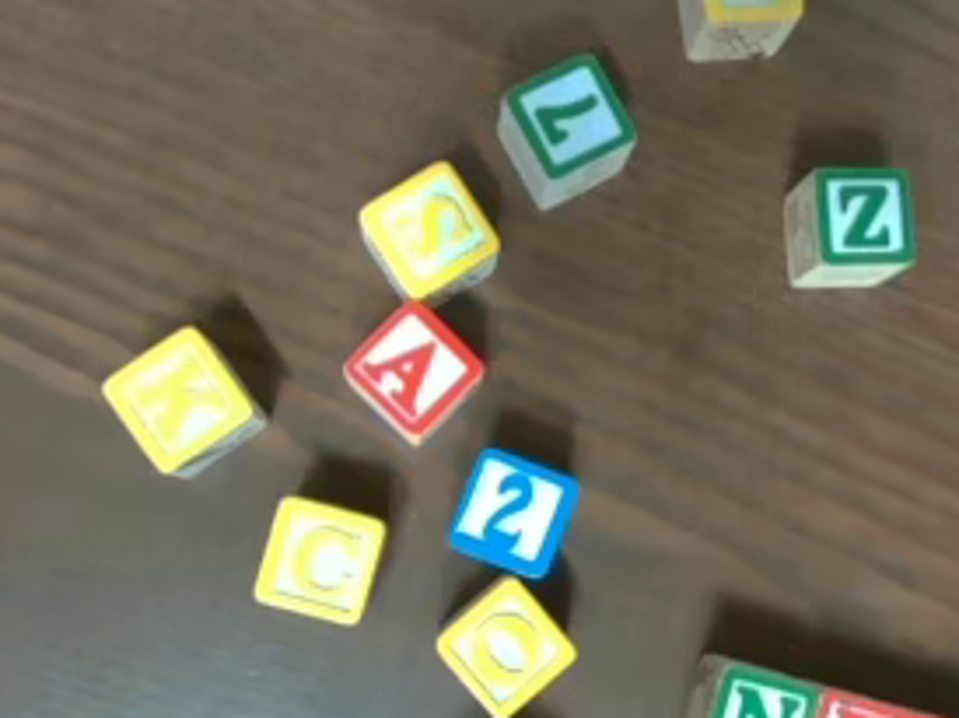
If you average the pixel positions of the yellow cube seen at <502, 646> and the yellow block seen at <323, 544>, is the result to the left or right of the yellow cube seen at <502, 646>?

left

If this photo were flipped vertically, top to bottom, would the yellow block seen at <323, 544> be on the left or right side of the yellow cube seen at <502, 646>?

left

